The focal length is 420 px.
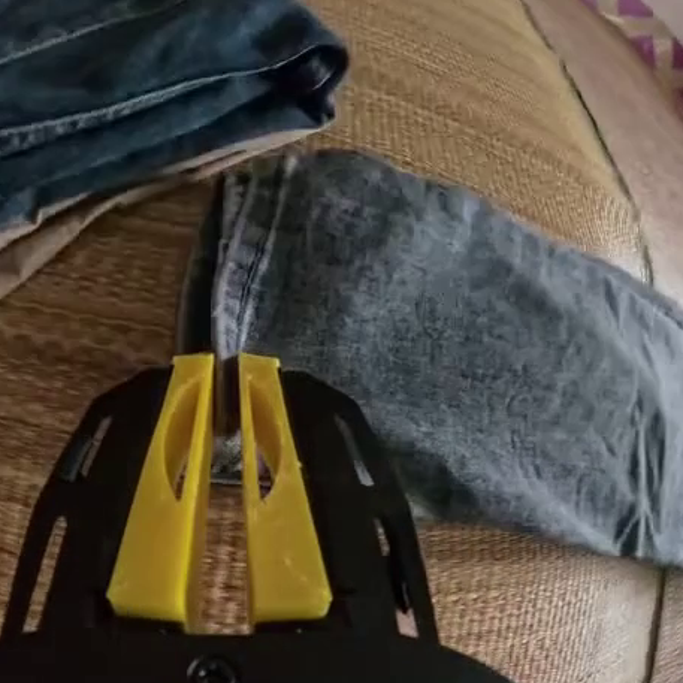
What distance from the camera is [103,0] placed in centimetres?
20.4

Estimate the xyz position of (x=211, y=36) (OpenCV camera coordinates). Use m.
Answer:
(-0.068, -0.188, 0.211)

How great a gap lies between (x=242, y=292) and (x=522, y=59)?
693 millimetres

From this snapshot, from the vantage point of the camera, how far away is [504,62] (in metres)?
0.566

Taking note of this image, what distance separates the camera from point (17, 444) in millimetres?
173

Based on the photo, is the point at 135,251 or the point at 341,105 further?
the point at 341,105

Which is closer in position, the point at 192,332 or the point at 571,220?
the point at 192,332

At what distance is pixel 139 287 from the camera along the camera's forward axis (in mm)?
229

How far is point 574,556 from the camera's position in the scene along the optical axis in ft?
1.021

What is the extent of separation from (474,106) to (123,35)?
39.8 cm

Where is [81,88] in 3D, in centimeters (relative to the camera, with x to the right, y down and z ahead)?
(-13.2, -14.1, 17.5)

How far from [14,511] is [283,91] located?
1.017ft

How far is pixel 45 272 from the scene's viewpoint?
0.208 metres

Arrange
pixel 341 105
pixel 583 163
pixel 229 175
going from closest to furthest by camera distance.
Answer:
pixel 229 175
pixel 341 105
pixel 583 163

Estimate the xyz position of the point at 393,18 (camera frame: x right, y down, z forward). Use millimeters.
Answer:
(95, -425, 478)

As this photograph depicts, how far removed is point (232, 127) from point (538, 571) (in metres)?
0.390

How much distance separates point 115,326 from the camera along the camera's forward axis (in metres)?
0.217

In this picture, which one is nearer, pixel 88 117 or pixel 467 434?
pixel 88 117

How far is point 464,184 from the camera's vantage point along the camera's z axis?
1.265 ft

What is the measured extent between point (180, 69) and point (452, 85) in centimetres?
36.8

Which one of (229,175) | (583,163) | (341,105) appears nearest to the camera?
(229,175)

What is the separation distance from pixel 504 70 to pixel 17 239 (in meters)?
0.662

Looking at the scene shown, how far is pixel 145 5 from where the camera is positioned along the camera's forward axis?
0.694 feet
